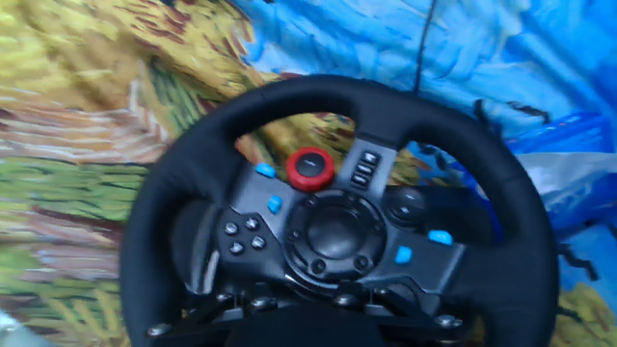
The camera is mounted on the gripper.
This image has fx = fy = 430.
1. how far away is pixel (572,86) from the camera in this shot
0.449 m
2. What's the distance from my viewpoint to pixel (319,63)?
0.423 m
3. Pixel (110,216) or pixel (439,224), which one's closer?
pixel (439,224)
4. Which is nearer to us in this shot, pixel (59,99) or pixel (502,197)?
pixel (502,197)
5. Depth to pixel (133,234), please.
0.270 m
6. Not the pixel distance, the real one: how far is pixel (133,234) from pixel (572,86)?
0.436 m
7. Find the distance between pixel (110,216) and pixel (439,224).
0.318 m
